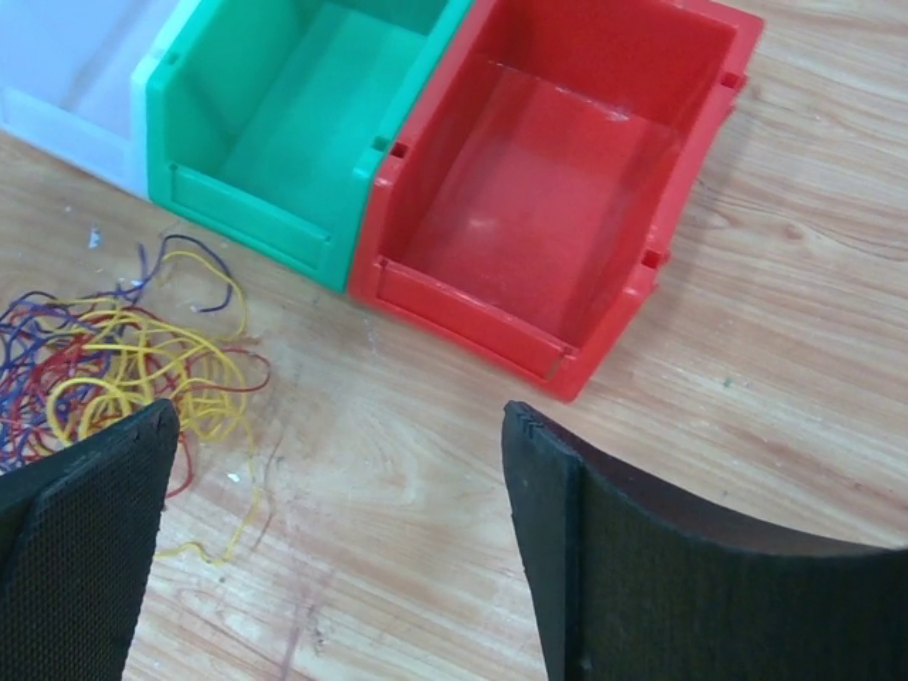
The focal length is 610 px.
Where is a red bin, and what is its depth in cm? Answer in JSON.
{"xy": [539, 169], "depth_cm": 33.6}
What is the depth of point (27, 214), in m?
0.372
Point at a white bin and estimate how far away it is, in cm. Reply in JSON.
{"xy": [63, 53], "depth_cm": 36.8}
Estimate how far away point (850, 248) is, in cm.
30.9
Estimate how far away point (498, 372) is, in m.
0.315
